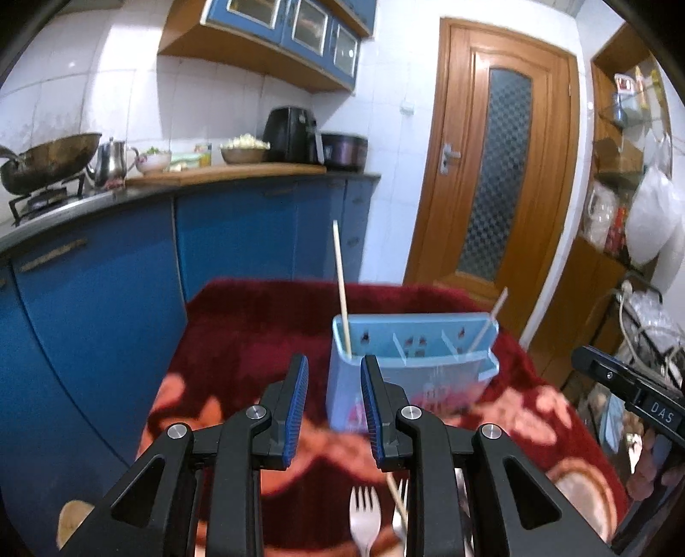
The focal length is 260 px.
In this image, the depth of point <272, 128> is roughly 99 centimetres.
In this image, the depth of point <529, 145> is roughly 96 centimetres.
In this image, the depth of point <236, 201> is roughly 63 centimetres.
